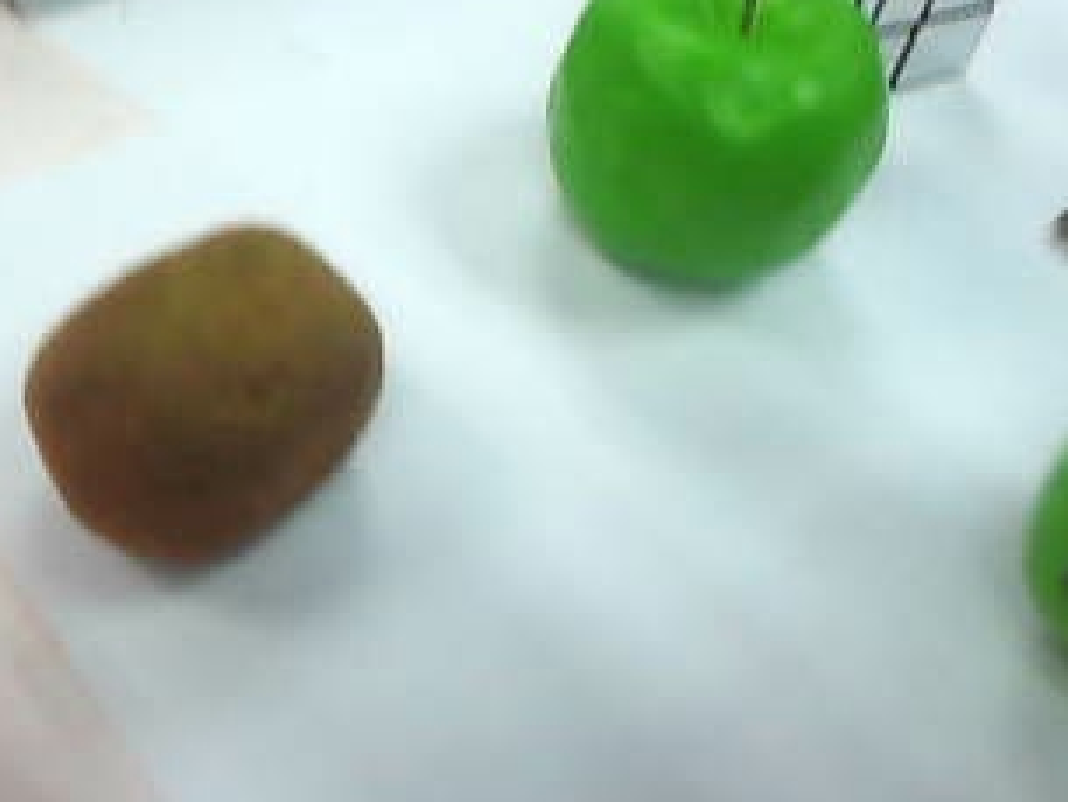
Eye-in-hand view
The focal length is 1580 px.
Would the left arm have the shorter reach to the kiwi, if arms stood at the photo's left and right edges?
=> yes
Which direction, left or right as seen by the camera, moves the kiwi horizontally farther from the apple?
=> left
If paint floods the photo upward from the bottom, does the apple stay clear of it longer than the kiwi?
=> yes
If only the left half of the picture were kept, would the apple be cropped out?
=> yes
